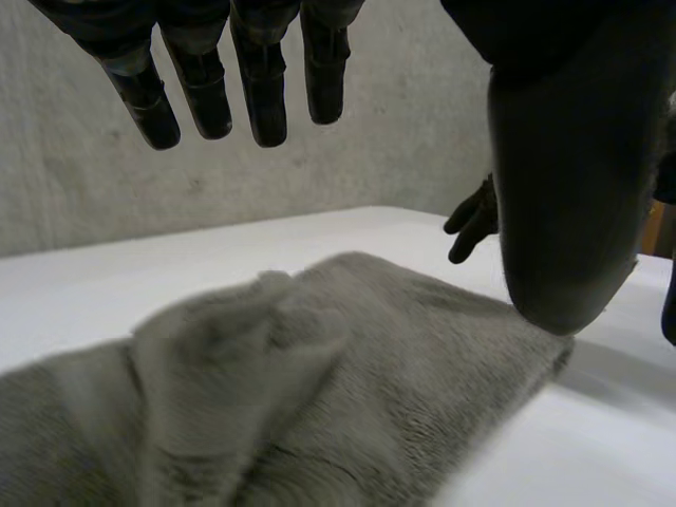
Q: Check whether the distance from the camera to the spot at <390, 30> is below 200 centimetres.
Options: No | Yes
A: Yes
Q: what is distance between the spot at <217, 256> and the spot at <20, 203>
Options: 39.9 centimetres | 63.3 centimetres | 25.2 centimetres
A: 25.2 centimetres
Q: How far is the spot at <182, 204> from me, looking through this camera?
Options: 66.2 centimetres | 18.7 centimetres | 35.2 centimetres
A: 66.2 centimetres
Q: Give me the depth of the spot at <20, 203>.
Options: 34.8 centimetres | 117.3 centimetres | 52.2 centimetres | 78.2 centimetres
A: 52.2 centimetres
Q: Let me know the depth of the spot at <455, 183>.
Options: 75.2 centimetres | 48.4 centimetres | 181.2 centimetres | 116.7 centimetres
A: 116.7 centimetres
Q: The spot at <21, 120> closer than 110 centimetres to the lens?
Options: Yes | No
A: Yes
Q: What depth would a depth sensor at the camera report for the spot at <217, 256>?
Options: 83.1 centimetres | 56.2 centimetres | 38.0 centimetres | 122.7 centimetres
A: 56.2 centimetres
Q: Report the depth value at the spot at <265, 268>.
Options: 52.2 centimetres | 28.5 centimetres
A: 52.2 centimetres
